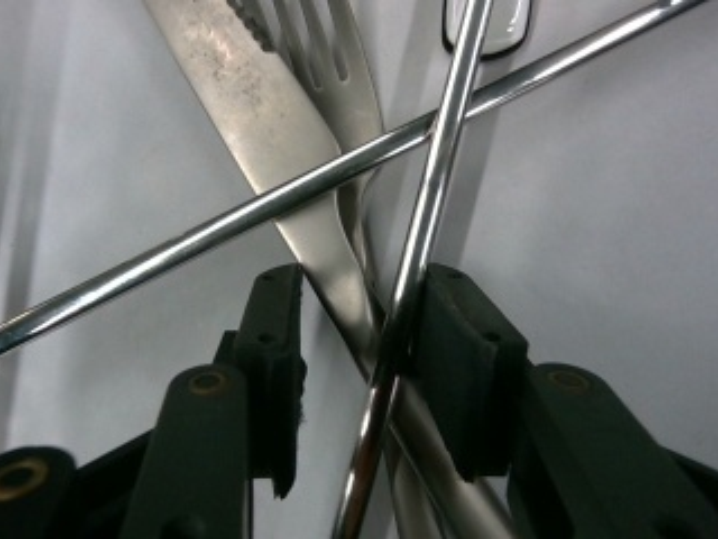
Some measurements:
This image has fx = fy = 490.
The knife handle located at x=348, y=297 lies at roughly 9.2 cm from the camera.
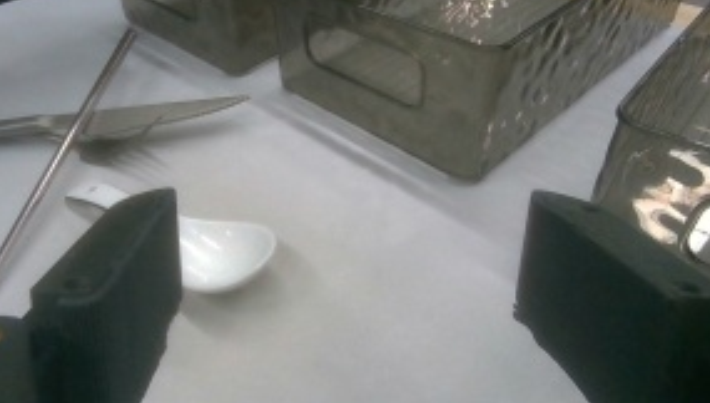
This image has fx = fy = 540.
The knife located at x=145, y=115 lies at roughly 30.4 cm from the camera.
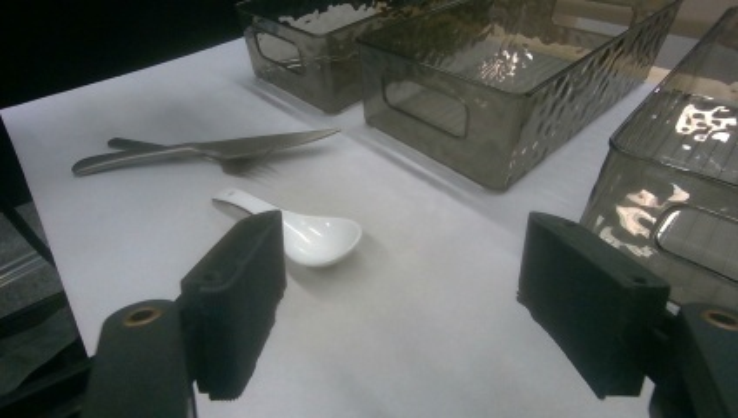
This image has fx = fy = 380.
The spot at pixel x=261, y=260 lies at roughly 8.1 cm from the camera.
